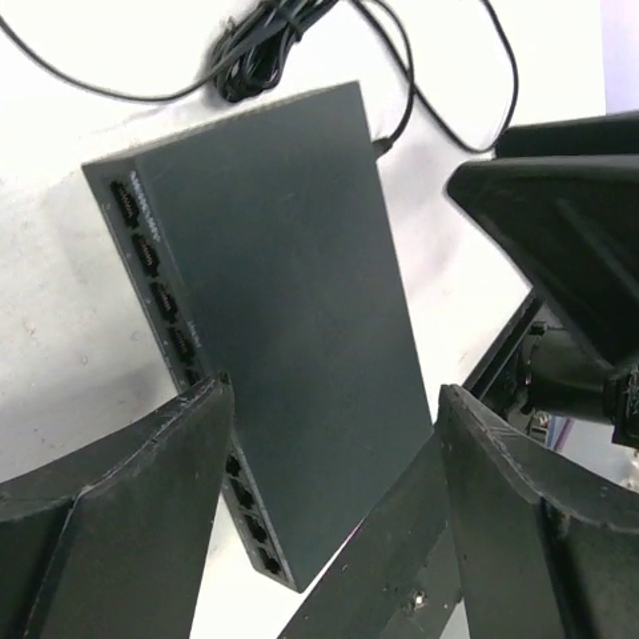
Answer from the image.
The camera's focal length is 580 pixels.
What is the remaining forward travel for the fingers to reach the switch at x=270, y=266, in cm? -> About 4.4 centimetres.
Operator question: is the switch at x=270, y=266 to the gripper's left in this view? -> yes
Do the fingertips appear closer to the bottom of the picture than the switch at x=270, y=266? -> Yes.
